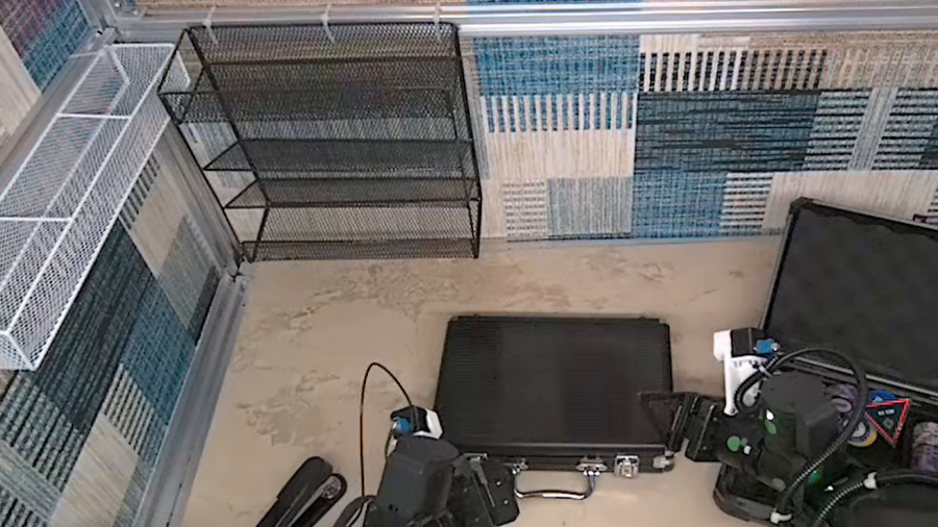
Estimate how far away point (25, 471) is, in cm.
80.4
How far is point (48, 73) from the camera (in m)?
0.861
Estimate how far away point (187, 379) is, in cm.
113.9
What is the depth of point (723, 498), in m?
0.913
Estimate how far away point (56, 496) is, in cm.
85.6
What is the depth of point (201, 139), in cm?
110.2
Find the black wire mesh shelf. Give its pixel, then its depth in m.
(319, 140), 1.118 m
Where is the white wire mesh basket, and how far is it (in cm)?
(3, 297), 71.9 cm
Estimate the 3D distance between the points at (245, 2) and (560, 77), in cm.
39.2
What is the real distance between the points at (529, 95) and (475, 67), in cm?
8.2
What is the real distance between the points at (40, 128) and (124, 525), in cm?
48.0
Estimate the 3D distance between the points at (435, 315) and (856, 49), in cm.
67.2
